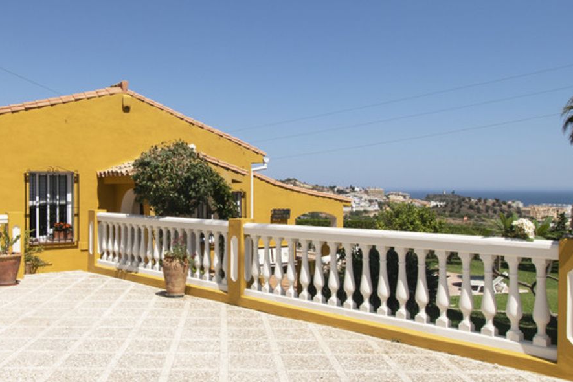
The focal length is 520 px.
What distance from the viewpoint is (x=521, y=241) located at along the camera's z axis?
20.9ft

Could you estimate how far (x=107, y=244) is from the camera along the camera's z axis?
491 inches

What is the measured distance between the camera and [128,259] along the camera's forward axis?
11.7 metres

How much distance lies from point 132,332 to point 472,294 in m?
4.45

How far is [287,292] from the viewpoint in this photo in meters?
8.63

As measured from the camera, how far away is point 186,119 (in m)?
18.5

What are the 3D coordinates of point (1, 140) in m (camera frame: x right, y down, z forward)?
(-7.69, -1.38, 12.97)

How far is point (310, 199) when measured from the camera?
2333 cm

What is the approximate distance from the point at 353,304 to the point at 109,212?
328 inches

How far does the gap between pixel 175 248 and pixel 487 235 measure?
5.23 meters

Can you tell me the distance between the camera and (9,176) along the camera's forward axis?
13.1m

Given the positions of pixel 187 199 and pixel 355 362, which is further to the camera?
pixel 187 199

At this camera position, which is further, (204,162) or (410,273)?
(204,162)

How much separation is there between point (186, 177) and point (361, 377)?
245 inches

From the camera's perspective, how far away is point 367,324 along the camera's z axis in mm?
7431

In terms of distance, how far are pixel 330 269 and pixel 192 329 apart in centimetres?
218

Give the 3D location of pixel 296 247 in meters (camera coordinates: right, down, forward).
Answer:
(0.09, 0.93, 8.83)

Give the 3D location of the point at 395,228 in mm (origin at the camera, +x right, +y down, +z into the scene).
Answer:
(2638, 977, 14128)

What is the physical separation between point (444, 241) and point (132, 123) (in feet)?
39.4

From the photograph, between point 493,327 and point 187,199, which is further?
point 187,199

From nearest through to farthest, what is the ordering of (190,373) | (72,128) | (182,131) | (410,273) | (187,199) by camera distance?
(190,373)
(410,273)
(187,199)
(72,128)
(182,131)

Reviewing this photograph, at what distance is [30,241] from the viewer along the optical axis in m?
13.0

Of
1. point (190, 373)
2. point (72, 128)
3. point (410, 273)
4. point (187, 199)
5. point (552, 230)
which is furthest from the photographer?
point (72, 128)
